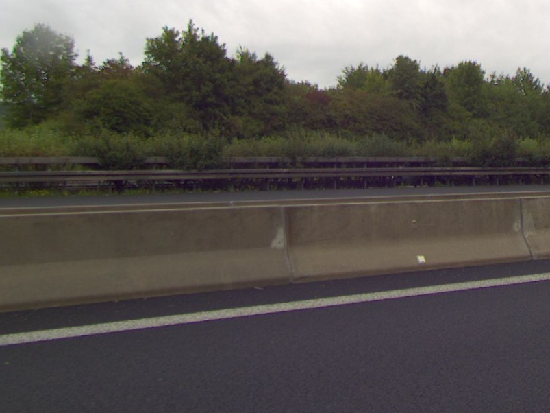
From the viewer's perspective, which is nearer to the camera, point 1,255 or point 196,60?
point 1,255

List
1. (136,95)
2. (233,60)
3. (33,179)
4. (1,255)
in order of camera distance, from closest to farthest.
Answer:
(1,255)
(33,179)
(136,95)
(233,60)

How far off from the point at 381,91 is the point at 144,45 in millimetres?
22334

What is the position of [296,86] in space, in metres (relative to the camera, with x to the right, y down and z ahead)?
(1.80, -9.54, 55.40)

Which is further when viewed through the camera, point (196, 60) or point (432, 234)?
point (196, 60)

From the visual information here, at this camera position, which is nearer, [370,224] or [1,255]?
[1,255]

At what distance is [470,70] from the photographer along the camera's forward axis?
210 feet

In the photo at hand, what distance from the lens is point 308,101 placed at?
53142mm

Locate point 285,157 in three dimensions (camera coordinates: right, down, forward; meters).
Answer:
(0.42, -1.69, 24.41)

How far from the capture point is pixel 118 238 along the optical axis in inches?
272

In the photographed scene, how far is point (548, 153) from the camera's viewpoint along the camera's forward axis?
29.2 m

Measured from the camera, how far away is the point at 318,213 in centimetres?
775

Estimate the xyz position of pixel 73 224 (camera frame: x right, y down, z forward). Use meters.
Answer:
(-1.88, 0.15, 6.77)

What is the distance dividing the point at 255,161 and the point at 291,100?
28958 mm

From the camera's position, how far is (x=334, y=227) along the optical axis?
785cm

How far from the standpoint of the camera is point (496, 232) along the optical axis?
28.8ft

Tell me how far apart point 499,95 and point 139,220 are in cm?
6586

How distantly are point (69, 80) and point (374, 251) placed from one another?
152 feet

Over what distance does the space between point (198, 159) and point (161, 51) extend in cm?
2810

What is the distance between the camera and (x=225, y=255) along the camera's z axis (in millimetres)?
7348

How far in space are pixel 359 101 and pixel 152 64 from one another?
17.1m

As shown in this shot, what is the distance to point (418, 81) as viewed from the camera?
200 ft

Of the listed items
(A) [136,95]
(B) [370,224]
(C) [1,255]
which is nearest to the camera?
(C) [1,255]
